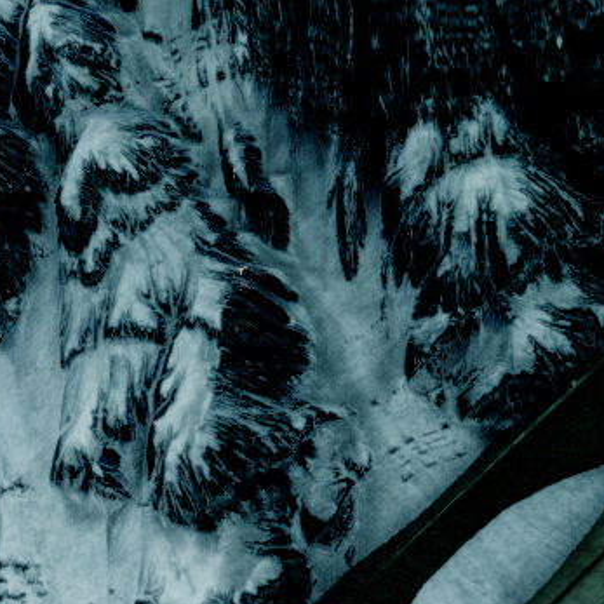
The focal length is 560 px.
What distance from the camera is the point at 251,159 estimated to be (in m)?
1.08

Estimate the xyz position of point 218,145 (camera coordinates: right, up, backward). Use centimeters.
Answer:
(-16, 29, -111)

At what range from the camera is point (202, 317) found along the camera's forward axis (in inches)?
34.9

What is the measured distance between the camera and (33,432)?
0.99 meters

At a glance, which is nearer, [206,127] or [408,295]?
[408,295]

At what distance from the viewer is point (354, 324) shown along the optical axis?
94 centimetres

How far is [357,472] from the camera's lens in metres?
0.83

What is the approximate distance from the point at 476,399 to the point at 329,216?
40 cm

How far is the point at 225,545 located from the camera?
2.58 feet

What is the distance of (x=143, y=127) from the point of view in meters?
1.13

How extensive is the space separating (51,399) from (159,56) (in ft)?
2.40

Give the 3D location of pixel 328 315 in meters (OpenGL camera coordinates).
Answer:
(0.04, -0.03, -0.95)

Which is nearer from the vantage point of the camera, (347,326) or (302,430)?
(302,430)

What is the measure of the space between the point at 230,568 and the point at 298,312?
42 centimetres

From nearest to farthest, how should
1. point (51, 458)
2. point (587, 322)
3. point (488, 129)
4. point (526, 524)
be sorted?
point (526, 524), point (587, 322), point (488, 129), point (51, 458)

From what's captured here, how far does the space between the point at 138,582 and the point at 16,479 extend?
0.32m

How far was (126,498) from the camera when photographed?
34.7 inches

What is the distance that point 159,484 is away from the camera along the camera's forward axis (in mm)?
835

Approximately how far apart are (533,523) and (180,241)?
726 mm

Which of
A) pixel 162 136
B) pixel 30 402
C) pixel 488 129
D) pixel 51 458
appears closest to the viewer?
pixel 488 129

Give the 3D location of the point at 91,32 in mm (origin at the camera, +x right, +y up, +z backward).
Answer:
(-438, 547, -1224)

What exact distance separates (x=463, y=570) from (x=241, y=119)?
2.88 feet

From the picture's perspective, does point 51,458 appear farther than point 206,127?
No
